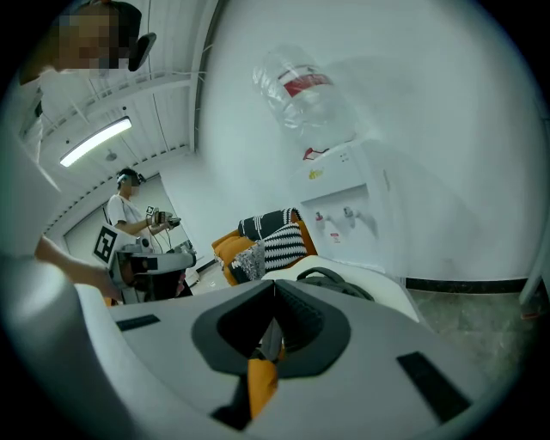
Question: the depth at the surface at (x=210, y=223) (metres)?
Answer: 2.82 m

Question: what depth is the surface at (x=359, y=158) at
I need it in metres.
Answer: 0.26 m

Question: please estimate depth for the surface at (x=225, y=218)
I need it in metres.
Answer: 2.88 m

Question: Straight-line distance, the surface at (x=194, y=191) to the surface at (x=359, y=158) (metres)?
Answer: 3.28 m

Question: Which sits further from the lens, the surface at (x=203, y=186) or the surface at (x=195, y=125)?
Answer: the surface at (x=203, y=186)

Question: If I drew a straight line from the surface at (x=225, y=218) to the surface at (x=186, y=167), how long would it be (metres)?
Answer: 1.66 m

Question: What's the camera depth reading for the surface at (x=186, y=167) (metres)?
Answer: 2.74 m

